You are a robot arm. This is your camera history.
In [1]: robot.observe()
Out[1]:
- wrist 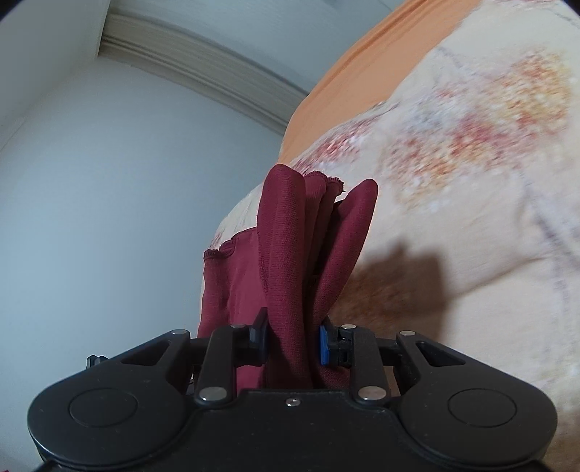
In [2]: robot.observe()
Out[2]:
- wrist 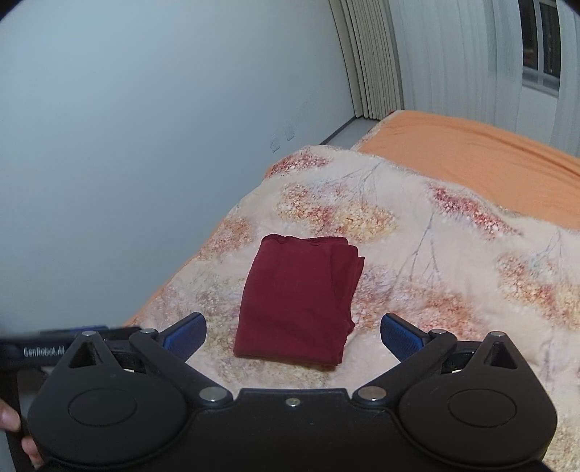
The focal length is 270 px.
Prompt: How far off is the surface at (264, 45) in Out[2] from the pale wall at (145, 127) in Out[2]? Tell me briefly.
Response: They're about 974 mm apart.

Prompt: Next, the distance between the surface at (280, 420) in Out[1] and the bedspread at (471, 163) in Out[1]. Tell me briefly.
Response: I get 266 mm.

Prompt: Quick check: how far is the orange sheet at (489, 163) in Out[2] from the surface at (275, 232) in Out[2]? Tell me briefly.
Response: About 859 mm, straight-line.

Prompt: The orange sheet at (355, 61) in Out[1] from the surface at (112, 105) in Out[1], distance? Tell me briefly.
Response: About 1912 mm apart.

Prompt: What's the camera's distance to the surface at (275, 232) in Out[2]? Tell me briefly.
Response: Looks like 642 mm.

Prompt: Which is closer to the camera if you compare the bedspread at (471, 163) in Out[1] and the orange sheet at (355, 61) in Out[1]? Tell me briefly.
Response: The bedspread is closer to the camera.

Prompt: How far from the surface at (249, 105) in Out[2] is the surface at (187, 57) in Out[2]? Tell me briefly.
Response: ~539 mm

